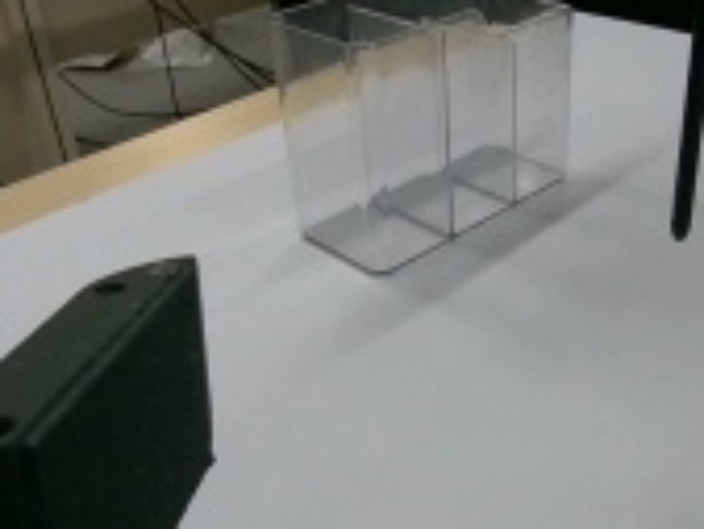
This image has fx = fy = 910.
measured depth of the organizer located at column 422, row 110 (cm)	36
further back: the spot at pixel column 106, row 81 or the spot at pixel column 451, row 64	spot at pixel column 106, row 81
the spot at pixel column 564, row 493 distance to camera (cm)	27
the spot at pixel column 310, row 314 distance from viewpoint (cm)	36
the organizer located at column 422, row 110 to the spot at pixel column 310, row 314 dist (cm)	9
